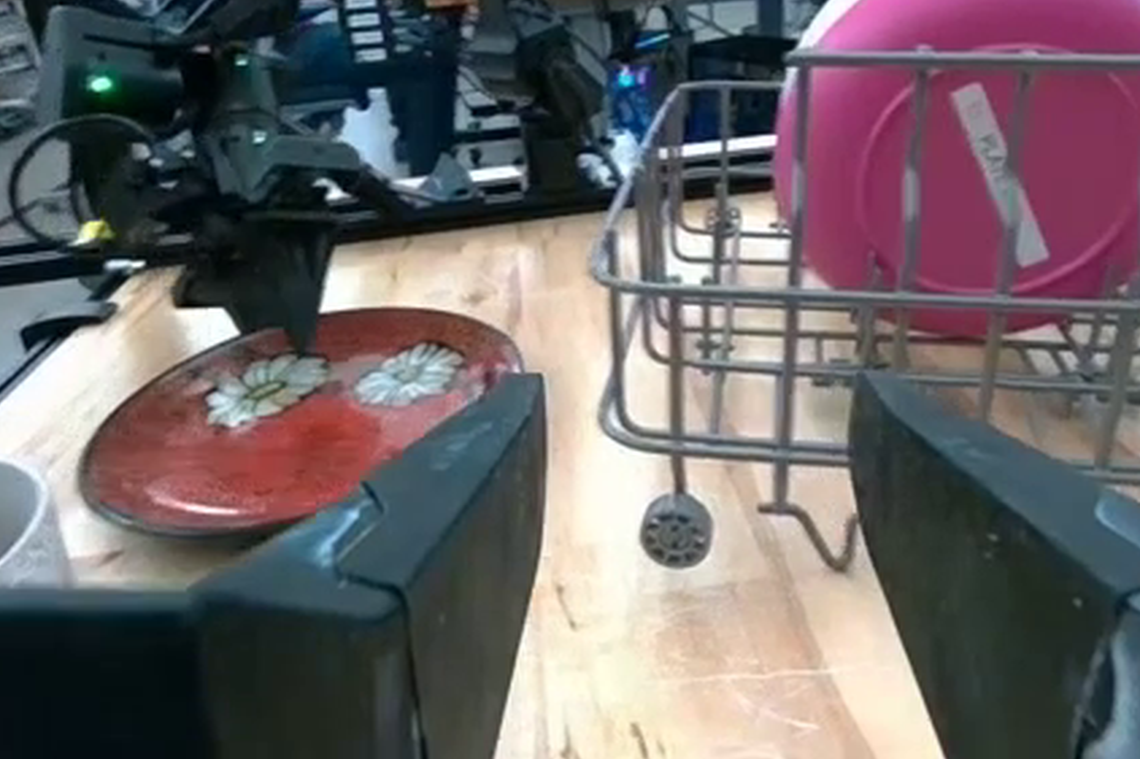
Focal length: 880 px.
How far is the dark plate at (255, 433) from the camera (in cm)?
43.5
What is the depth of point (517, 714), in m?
0.29
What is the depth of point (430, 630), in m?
0.06
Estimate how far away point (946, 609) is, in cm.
8.4
